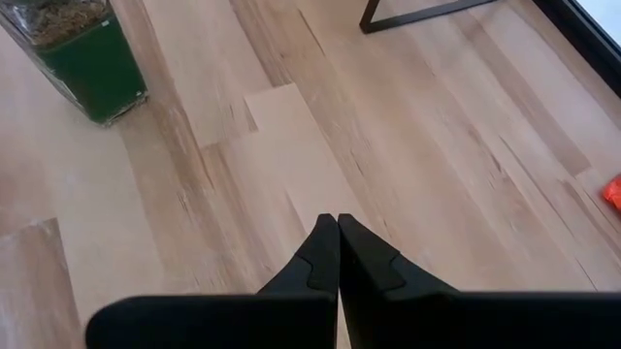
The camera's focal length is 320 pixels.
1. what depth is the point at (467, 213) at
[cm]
23.8 cm.
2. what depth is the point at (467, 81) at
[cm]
29.2 cm.
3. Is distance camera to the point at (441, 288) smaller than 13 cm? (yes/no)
Yes.
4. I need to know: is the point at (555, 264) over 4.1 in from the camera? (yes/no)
Yes.
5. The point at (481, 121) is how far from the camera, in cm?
27.6 cm.
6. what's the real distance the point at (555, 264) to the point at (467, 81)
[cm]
16.8 cm.
